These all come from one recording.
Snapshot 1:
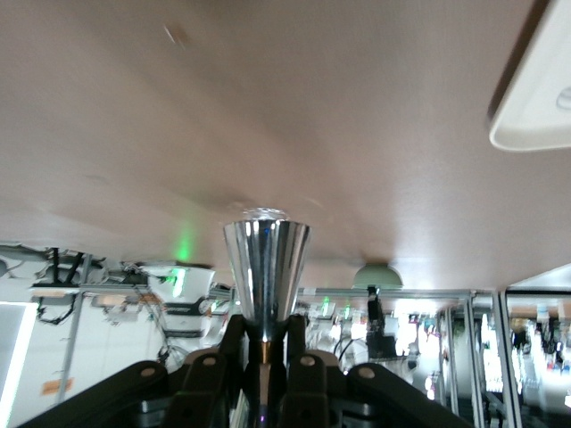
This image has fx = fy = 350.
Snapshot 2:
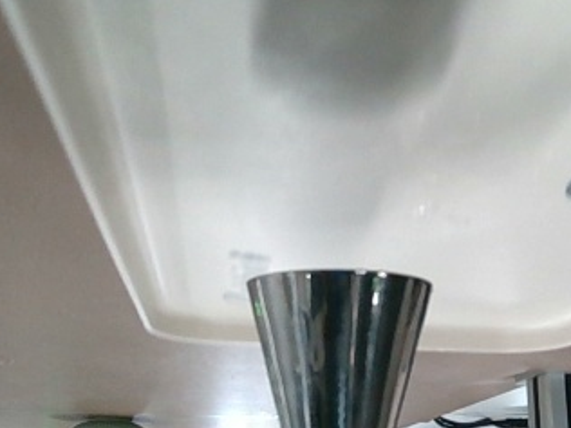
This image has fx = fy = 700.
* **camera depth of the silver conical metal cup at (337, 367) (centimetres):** 14.2
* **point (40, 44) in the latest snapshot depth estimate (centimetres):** 13.2
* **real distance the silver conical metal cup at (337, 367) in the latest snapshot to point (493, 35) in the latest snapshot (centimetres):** 7.4
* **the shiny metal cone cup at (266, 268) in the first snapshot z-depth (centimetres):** 14.6
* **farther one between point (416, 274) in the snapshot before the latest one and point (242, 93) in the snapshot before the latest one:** point (416, 274) in the snapshot before the latest one
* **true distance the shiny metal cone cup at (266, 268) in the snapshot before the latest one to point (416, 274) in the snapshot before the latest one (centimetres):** 99.2
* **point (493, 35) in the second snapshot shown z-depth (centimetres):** 13.7
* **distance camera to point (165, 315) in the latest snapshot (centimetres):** 35.1
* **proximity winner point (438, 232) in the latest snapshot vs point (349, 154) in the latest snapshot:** point (349, 154) in the latest snapshot
